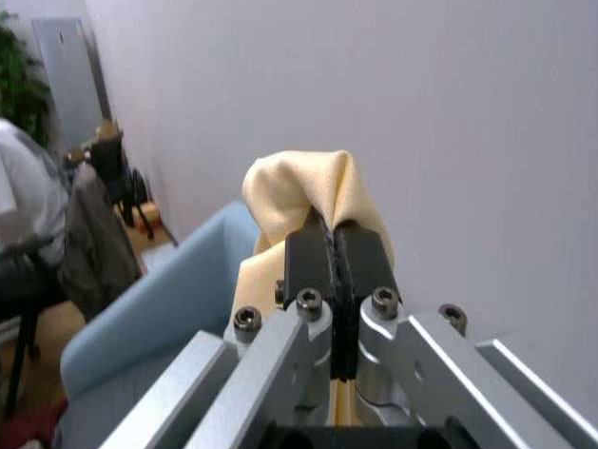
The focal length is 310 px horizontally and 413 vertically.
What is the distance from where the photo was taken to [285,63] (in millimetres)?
919

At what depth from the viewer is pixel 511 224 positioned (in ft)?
1.694

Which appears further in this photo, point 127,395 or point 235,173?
point 235,173

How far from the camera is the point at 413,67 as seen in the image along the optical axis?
0.600 meters

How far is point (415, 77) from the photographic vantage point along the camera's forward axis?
0.599 meters

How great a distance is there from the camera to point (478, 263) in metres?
0.576

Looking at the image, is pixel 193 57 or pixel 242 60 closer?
pixel 242 60

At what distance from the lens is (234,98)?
4.024 feet

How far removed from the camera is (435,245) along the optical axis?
0.641 metres

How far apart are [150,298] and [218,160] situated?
0.580 meters

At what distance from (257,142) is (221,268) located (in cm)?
39.9

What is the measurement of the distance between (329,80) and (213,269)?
717 mm

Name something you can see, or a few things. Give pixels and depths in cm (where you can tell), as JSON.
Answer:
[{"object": "garment", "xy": [295, 192]}, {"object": "plant", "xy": [14, 83]}, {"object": "sofa", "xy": [157, 312], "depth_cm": 112.9}]

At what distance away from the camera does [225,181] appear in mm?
1443

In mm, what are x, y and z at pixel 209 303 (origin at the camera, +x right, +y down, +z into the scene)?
(-354, 235, 1220)

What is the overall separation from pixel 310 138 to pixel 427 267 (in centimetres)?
42.4

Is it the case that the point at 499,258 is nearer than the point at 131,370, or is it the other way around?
the point at 499,258

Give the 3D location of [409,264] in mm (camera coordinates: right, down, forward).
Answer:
(251, 68, 705)
